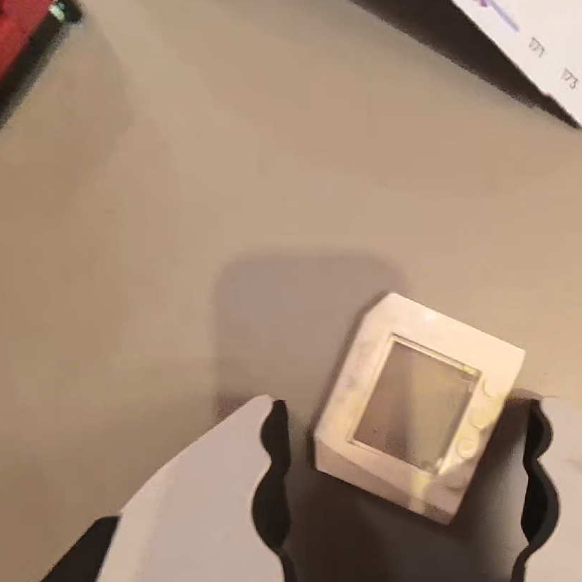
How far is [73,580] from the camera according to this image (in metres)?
0.080

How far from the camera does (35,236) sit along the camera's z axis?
0.557 ft

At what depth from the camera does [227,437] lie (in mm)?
112

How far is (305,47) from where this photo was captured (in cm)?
16.5

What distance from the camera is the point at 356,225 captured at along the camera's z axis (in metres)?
0.153

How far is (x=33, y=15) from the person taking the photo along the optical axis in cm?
16.6

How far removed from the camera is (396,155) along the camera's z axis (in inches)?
6.09

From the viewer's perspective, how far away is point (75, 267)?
166 millimetres
